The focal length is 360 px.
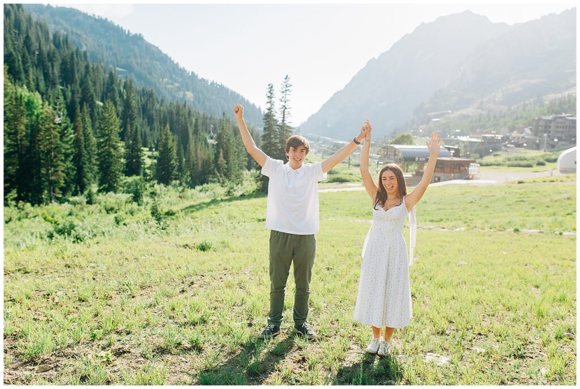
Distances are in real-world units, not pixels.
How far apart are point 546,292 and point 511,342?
285 centimetres

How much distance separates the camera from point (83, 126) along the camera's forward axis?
70.2 meters

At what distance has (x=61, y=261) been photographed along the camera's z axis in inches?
328

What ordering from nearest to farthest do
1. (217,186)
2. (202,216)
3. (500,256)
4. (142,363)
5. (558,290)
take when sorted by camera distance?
(142,363), (558,290), (500,256), (202,216), (217,186)

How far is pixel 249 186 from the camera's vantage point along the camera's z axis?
48000 millimetres

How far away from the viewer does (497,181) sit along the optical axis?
4878 centimetres

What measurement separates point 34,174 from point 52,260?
4660 cm

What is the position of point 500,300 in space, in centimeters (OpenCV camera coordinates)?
(399, 201, 686)

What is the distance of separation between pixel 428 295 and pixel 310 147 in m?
4.00

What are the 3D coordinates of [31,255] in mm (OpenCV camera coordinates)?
(-6229, 1460, 8742)

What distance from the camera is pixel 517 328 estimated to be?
18.5ft

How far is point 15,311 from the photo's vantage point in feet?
19.2

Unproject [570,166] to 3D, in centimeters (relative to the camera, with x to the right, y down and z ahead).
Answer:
(1050, -104, 1357)

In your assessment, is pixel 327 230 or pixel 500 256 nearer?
pixel 500 256

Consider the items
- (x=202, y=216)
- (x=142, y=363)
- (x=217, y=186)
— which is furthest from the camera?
(x=217, y=186)

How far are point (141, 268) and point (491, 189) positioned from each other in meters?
34.6

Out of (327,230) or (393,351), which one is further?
(327,230)

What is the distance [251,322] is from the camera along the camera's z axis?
5.75 meters

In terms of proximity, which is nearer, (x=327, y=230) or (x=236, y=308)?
(x=236, y=308)

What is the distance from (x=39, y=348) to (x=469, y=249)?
1176cm

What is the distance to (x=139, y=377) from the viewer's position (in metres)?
4.23

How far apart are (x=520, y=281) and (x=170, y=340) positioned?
754 cm

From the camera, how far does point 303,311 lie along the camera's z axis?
17.7 feet
